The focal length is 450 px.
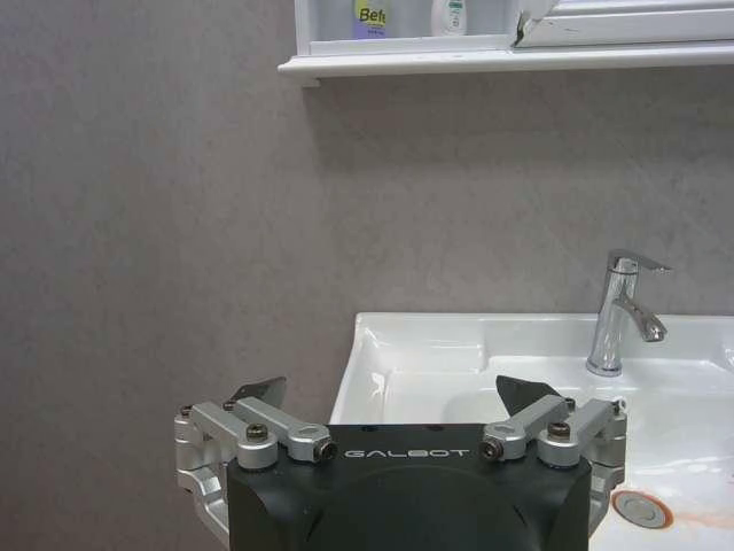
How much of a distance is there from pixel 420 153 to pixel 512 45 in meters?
0.20

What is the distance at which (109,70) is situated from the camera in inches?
27.37

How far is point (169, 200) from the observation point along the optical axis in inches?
29.40

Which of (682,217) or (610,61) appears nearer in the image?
(610,61)

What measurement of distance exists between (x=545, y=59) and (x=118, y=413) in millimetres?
942

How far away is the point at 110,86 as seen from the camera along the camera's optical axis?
0.70 m

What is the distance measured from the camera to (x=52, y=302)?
32.16 inches

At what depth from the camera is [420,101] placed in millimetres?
668

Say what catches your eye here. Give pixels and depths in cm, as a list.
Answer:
- faucet (619, 313): 64.8 cm

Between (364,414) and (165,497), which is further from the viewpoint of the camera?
(165,497)

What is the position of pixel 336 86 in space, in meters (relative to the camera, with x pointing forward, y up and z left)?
(0.672, 0.294, 0.050)

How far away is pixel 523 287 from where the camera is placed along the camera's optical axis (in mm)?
738

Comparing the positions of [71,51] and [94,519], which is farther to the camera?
[94,519]

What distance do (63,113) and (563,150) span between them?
79.2 centimetres

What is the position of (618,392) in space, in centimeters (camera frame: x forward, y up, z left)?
(64.7, -15.8, -36.1)

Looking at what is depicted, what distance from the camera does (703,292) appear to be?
2.355ft

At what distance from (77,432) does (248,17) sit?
83.8 centimetres

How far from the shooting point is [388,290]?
2.491 feet
